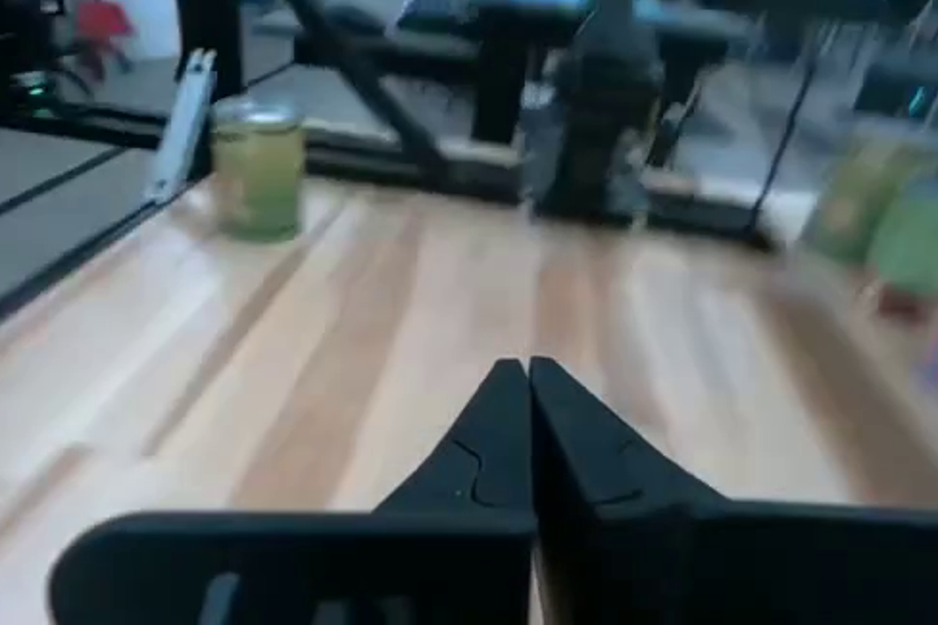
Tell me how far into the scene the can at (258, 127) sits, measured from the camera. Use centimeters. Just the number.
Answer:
45.3
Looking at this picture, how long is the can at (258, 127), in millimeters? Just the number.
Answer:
104
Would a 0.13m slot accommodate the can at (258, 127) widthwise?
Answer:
Yes.
